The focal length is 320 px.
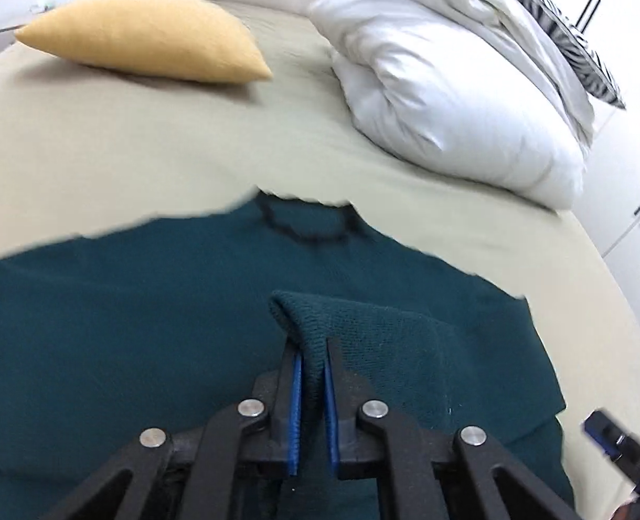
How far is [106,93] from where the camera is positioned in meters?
0.317

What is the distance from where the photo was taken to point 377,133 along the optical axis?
45.5cm

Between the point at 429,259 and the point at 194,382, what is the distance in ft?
0.813

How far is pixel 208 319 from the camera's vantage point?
0.193 m

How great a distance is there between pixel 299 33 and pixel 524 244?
37.66 inches

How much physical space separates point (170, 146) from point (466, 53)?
40.9 centimetres

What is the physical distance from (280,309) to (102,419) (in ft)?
0.391

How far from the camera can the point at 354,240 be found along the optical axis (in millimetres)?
289

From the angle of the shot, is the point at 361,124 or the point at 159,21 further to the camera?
the point at 361,124

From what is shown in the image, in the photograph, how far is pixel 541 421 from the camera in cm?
22.8

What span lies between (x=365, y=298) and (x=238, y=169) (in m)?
0.176

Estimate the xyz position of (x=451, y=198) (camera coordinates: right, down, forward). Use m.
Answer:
(0.191, -0.089, 0.432)

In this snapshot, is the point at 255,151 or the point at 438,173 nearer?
the point at 255,151

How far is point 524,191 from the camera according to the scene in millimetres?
534

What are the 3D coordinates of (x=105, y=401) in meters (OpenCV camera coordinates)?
(-0.115, 0.077, 0.133)

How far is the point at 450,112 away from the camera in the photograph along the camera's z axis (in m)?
0.370

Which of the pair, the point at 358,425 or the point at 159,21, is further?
the point at 159,21

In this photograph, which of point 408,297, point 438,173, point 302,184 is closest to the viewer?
point 408,297

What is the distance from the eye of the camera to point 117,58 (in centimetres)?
31.5

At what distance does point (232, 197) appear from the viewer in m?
0.276

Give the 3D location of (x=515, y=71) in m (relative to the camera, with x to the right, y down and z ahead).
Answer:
(0.316, -0.300, 0.378)

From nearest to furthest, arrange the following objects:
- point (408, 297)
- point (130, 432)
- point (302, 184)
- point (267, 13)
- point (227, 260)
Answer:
point (130, 432) < point (227, 260) < point (408, 297) < point (302, 184) < point (267, 13)

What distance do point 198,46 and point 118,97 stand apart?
0.127 m
